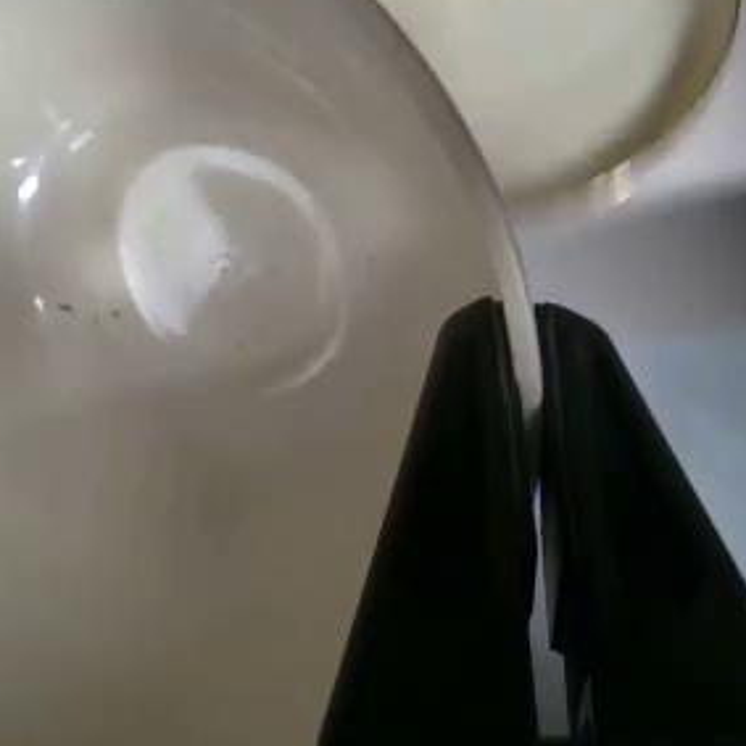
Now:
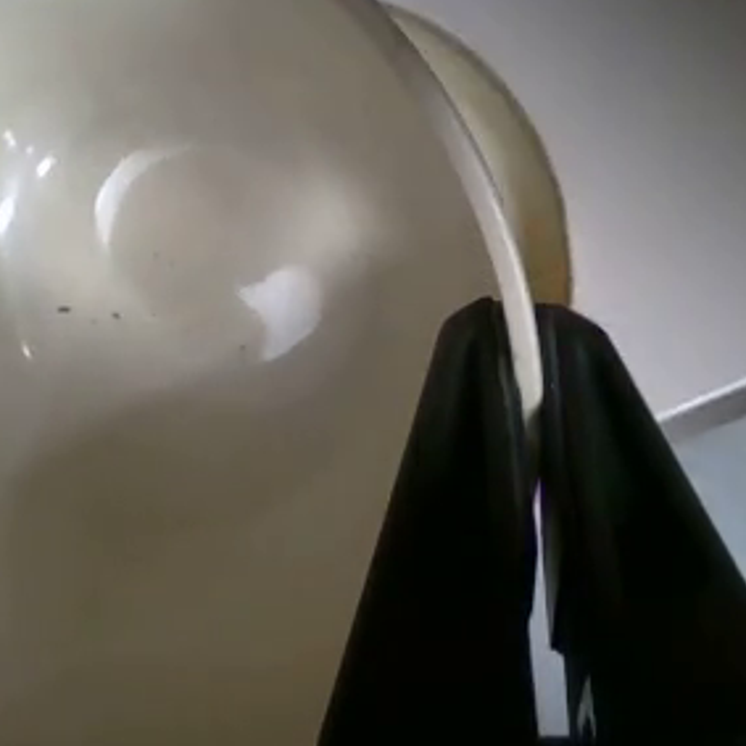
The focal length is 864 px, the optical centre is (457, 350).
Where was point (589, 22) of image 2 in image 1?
out of view
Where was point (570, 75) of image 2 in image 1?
out of view
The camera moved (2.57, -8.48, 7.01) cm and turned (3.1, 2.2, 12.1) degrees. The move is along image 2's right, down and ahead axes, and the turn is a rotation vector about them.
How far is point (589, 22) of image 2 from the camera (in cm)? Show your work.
Match in image 1: out of view, so can't triangulate
Depth by eye ~ 19.0 cm
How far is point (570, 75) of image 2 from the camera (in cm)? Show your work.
Match in image 1: out of view, so can't triangulate
Depth by eye ~ 18.9 cm
